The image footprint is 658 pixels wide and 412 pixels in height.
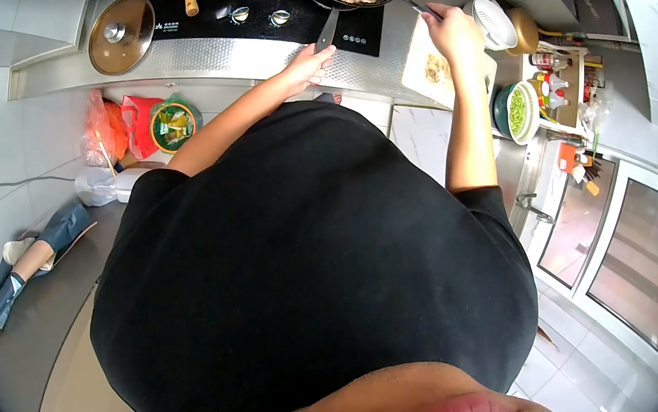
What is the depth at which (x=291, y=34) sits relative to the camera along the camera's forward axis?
580mm

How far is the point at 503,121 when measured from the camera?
2.656 feet

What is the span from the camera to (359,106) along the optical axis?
1.865 metres

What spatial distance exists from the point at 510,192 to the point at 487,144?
1134mm

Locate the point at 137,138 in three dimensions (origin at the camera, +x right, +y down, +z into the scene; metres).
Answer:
(-0.959, -0.313, 1.006)

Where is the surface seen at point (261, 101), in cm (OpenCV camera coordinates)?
(-11.6, -17.6, 40.7)

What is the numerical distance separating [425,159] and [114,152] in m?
1.559

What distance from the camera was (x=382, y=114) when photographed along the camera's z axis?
1.663 metres

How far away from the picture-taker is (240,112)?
38.0 cm

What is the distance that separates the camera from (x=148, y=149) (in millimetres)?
1108

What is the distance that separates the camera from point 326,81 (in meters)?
0.668

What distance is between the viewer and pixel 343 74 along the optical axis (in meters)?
0.671

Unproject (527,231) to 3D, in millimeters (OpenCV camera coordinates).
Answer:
(1090, 171, 1116)

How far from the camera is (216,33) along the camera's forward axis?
1.758 ft
